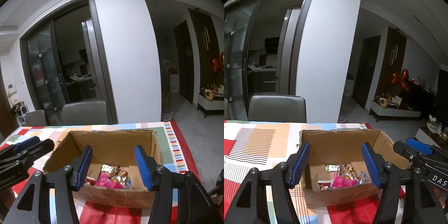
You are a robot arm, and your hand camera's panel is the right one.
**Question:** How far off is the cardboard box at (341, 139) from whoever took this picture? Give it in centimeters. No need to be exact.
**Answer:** 27cm

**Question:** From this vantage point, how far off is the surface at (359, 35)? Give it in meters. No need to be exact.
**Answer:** 2.77m

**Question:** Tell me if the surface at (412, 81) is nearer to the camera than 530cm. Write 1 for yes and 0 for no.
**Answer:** 1

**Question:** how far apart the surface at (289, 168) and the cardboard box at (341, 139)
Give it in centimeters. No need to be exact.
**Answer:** 21cm

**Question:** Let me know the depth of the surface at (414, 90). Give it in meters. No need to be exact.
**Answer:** 2.46m

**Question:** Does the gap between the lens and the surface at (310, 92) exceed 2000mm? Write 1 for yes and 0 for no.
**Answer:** 0

